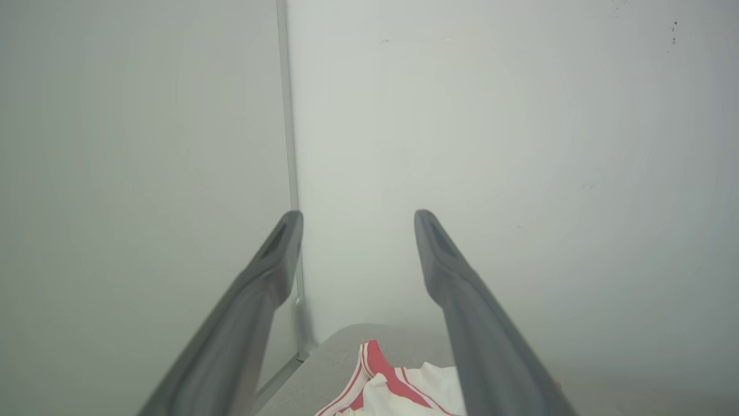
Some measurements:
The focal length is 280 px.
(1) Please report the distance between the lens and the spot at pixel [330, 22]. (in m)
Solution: Roughly 0.64m.
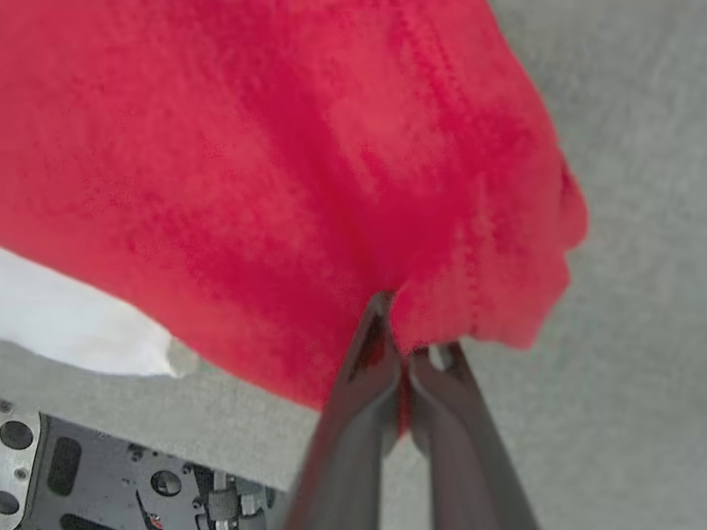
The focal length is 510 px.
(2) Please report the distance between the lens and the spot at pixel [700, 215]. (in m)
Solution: Roughly 0.12m.
